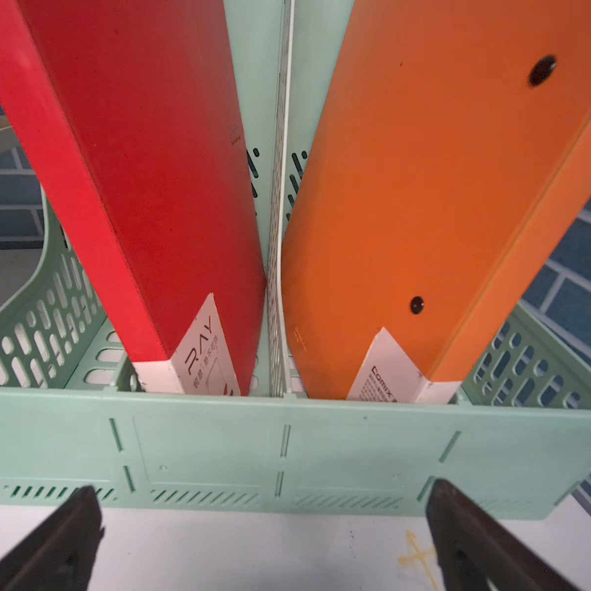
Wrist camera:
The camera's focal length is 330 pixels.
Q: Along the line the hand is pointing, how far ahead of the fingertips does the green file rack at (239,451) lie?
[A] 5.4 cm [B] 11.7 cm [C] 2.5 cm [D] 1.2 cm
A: A
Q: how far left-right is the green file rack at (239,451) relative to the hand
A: Left by 0.9 cm
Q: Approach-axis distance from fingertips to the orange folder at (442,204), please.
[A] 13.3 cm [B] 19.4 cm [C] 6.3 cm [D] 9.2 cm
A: D
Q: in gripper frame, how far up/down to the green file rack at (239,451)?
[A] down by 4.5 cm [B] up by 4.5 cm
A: A
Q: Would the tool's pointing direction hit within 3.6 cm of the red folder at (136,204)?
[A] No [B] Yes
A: A
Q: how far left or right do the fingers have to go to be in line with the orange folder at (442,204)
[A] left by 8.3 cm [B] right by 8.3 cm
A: B
